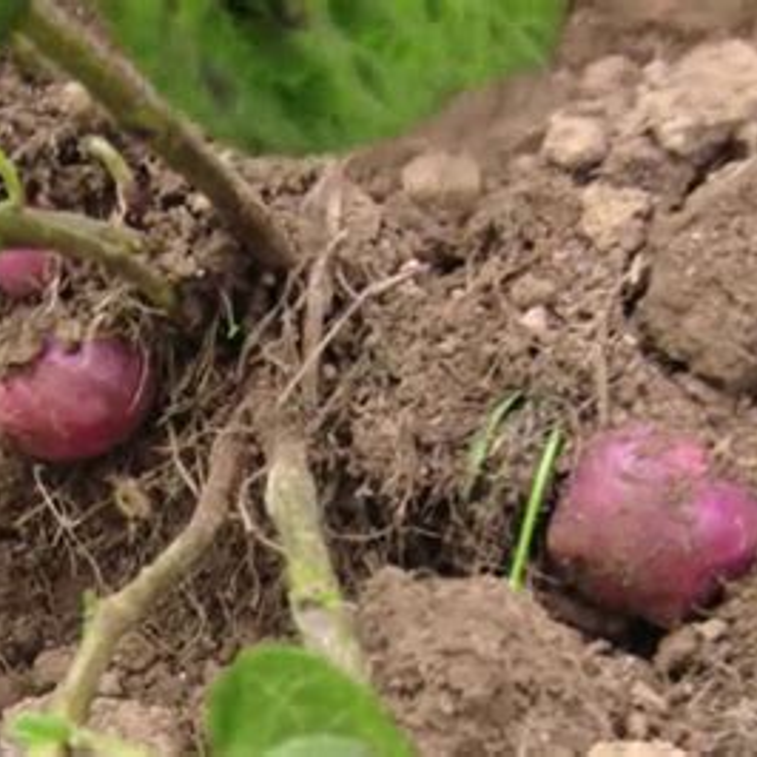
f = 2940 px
[request] The pink-skinned potato located at (653, 525) width in inches? Return JSON.
[reply] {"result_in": 2.2}
[request] What is the distance between the root located at (308, 553) and the blade of grass located at (533, 510), measured point to point in inches? Return JSON.
[reply] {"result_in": 3.0}
[request] How much is the width of the root located at (308, 553) in inches? Return JSON.
[reply] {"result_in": 0.5}
[request] Estimate the actual length of the blade of grass located at (533, 510). Measure in inches. Return JSON.
[reply] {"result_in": 2.0}
